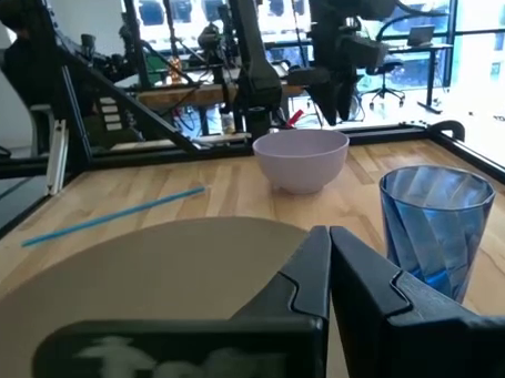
Going by the picture, should the blue cup be shifted right or left to make it less off-centre?
1) right
2) left
Answer: 2
Which image direction, right or left, takes a centred tool away from the blue cup?
1) left
2) right
Answer: 1
